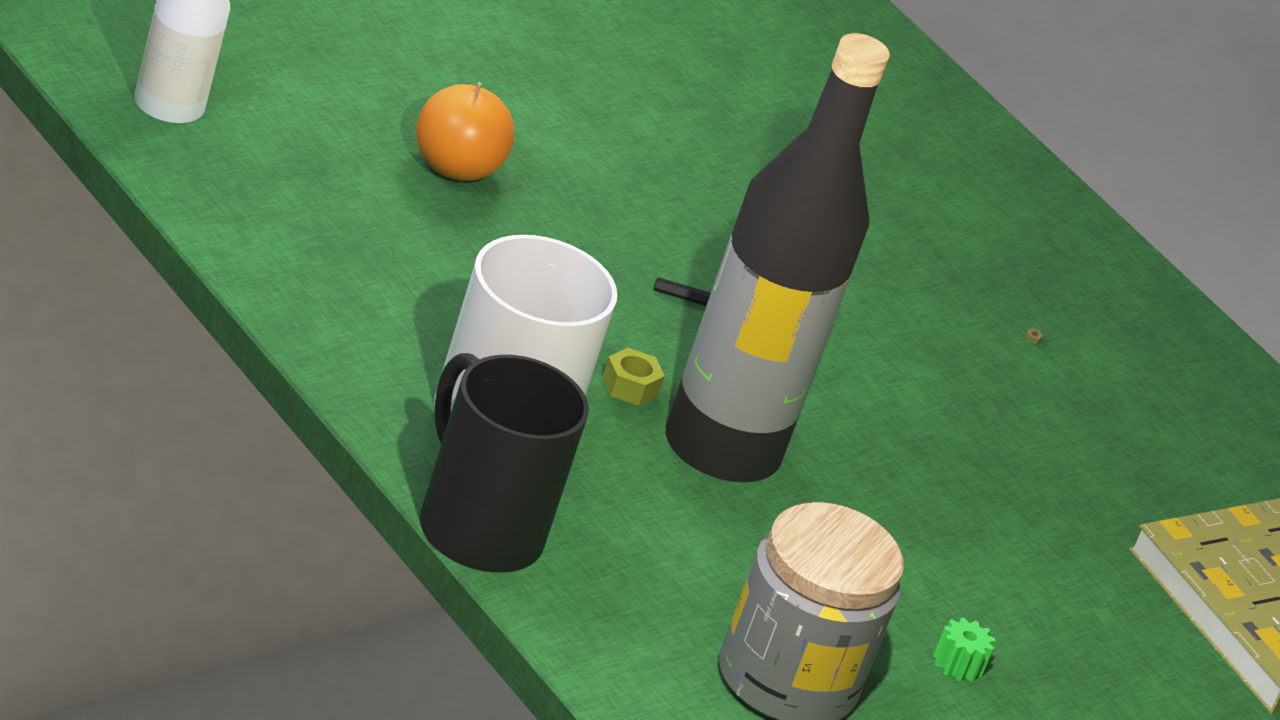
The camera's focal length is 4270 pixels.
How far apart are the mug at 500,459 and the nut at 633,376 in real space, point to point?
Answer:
The distance is about 0.2 metres.
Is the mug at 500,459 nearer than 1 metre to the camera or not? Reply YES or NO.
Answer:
NO.
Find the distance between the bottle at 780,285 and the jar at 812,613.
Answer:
Estimated: 0.2 metres.
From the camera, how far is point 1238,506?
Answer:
Somewhere near 2.7 metres.
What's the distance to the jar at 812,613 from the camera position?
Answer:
I'd say 2.4 metres.
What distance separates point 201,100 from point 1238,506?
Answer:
They're about 0.7 metres apart.
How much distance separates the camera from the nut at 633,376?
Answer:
The depth is 2.7 metres.
